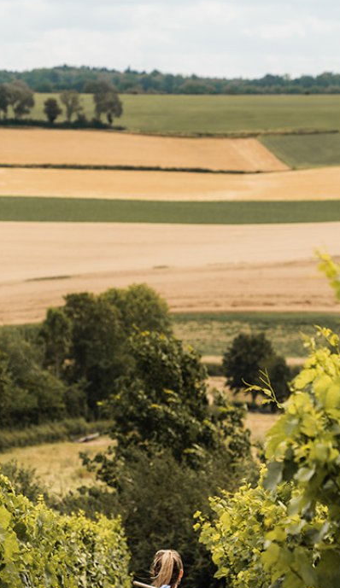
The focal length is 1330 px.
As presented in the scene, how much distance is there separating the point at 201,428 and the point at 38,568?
4067 cm

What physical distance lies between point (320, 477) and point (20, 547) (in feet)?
15.1

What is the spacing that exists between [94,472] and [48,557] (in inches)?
1891

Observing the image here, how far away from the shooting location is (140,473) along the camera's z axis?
151 ft

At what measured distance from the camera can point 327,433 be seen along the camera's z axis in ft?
16.3

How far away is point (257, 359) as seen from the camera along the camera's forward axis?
74.3m

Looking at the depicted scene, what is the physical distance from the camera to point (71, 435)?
75.5 m

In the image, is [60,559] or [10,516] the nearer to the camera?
[10,516]

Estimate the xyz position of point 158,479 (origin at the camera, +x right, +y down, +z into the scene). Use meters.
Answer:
(-0.39, 6.35, 45.14)

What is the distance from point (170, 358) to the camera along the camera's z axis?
52374mm

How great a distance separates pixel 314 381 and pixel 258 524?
5.19 metres

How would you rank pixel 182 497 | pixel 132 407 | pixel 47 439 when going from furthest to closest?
pixel 47 439
pixel 132 407
pixel 182 497

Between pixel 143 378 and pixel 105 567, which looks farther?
pixel 143 378

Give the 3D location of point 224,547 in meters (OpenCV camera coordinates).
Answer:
(0.53, 2.47, 12.77)

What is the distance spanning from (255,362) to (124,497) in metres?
30.3

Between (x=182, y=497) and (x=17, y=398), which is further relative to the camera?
(x=17, y=398)

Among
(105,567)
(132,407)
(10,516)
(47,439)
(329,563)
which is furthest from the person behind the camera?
(47,439)

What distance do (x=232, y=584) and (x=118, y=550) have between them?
11.6 meters

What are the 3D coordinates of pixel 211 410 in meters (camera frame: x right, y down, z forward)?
(1.64, 4.62, 52.14)

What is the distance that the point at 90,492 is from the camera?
45.7m

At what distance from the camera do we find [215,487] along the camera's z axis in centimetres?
4452

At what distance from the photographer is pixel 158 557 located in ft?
31.8

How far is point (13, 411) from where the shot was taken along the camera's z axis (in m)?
75.0
